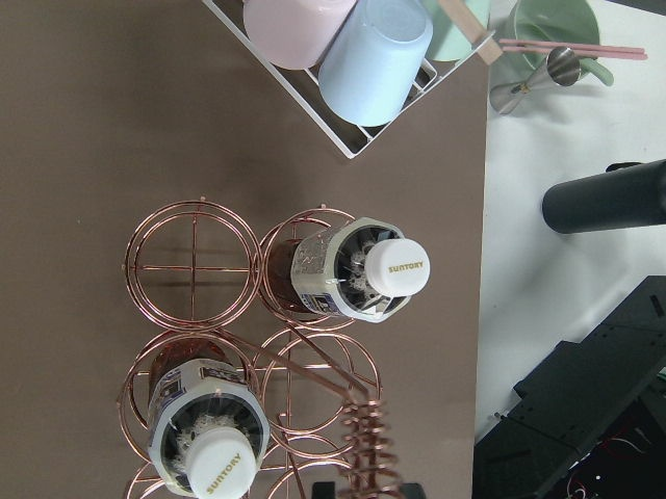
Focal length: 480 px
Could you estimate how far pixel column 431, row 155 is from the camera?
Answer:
approx. 20.1 in
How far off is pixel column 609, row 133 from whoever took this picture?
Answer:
approx. 27.6 in
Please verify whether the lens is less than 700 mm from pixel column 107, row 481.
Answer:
yes
